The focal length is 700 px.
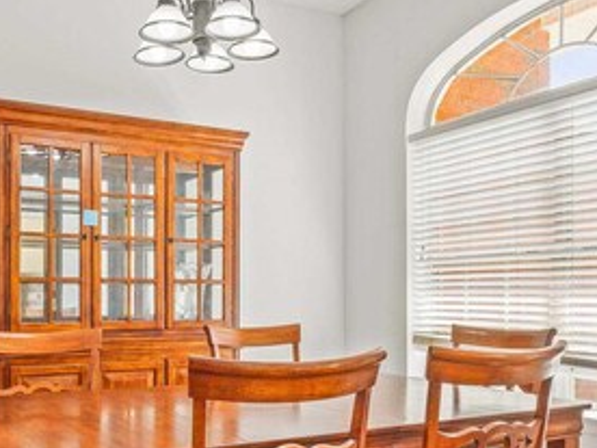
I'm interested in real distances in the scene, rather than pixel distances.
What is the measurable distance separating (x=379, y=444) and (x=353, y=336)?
2848 millimetres

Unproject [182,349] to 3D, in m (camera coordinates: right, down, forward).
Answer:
(-0.60, 0.66, 3.55)

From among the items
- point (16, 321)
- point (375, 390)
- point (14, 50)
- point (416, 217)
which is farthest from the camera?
point (416, 217)

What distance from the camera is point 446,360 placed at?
1730mm

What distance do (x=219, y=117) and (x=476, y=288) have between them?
183 cm

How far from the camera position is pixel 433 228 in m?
4.27

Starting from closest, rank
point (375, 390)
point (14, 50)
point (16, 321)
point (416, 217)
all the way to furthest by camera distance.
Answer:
point (375, 390) < point (16, 321) < point (14, 50) < point (416, 217)

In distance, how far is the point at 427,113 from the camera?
14.6 feet

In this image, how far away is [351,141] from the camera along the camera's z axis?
4.85 meters

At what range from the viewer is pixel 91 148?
3430 mm

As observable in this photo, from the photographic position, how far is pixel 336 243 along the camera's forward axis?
189 inches

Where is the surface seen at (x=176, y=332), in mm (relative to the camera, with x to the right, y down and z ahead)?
(-644, 572, 3585)

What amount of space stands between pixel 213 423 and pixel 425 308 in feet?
8.64

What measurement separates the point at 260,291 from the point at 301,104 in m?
1.27

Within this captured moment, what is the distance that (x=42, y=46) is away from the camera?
3807 millimetres

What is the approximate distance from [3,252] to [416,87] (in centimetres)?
256

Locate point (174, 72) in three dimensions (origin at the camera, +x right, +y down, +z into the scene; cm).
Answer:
(-75, -88, 421)

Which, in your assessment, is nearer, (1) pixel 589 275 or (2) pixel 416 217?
(1) pixel 589 275

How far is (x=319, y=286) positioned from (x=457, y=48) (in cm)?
165

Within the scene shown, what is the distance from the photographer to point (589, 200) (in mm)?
3417

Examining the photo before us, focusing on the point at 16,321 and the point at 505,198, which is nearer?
the point at 16,321

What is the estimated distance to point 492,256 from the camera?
3885 mm

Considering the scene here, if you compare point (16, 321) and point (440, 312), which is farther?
point (440, 312)
